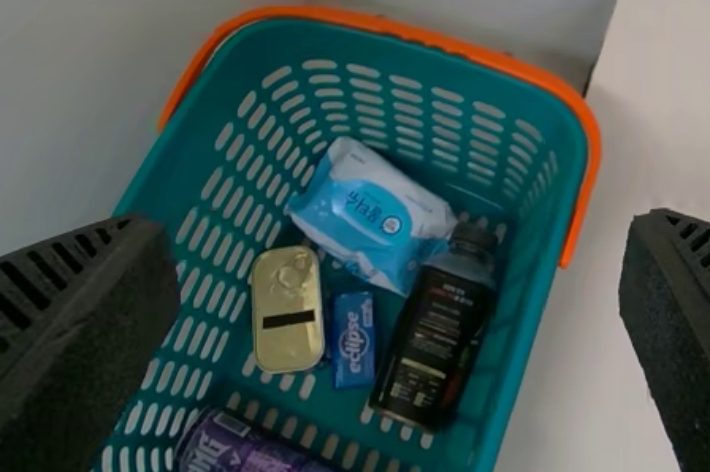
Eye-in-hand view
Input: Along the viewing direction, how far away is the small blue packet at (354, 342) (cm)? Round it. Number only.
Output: 51
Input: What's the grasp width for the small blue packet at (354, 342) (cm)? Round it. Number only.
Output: 3
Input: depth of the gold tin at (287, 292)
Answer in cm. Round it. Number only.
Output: 51
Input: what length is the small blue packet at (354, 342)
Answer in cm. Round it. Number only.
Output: 8
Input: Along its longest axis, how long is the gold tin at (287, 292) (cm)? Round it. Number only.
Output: 10
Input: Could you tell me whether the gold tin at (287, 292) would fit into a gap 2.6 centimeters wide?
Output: nope
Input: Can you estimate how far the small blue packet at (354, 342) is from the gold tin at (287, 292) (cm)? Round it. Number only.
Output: 7
